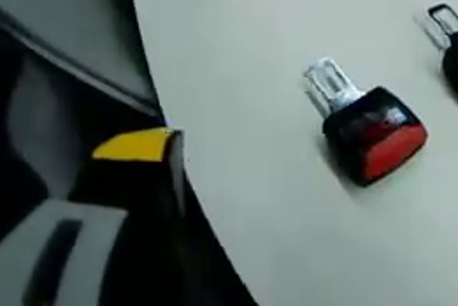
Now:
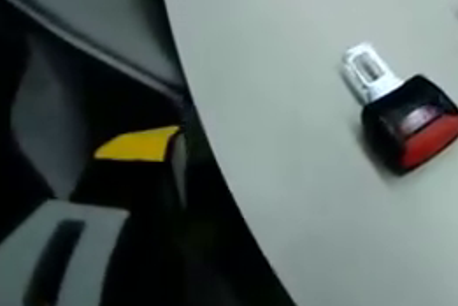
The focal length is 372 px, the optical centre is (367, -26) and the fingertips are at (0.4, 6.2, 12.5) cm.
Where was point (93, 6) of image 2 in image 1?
[72, 27]
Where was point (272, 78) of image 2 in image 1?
[238, 94]
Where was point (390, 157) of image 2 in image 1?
[353, 169]
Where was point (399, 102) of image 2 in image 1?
[359, 114]
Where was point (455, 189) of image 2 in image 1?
[420, 198]
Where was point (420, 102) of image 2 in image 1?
[380, 114]
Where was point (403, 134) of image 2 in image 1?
[364, 146]
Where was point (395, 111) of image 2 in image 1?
[355, 123]
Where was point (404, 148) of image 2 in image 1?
[366, 160]
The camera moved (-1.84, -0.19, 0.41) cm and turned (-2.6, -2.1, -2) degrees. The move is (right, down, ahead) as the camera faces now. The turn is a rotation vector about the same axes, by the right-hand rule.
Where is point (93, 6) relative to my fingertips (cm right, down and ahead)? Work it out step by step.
In image 1: (72, 27)
Lens distortion: too large to triangulate
Estimated depth ≈ 22.8 cm
Right of the camera ≈ -21.0 cm
Down from the camera ≈ 2.4 cm
From the fingertips = (right, down, depth) - fingertips = (-21.0, 2.4, 22.8) - (0.4, 6.2, 12.5) = (-21.4, -3.8, 10.3) cm
Between the fingers? no
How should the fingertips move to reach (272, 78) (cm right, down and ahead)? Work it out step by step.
In image 1: (238, 94)
Lens distortion: too large to triangulate
Estimated depth ≈ 24.5 cm
Right of the camera ≈ -6.6 cm
Down from the camera ≈ 7.2 cm
From the fingertips = (right, down, depth) - fingertips = (-6.6, 7.2, 24.5) - (0.4, 6.2, 12.5) = (-7.0, 1.0, 12.0) cm
Between the fingers? no
